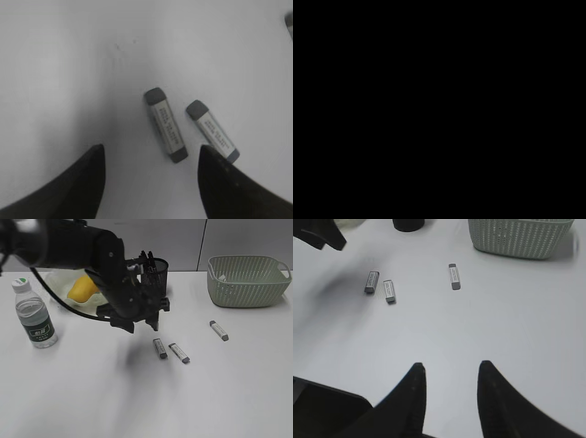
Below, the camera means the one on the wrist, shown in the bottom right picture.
1. vertical distance from gripper axis to the basket at column 519, row 236 (end-effector frame)? In metres, please.
0.041 metres up
2. Robot, how far forward along the approach axis is the basket at column 519, row 236 from your fingertips? In metres, please.
Around 0.379 metres
3. You're trying to reach the basket at column 519, row 236. Move left or right?
Right
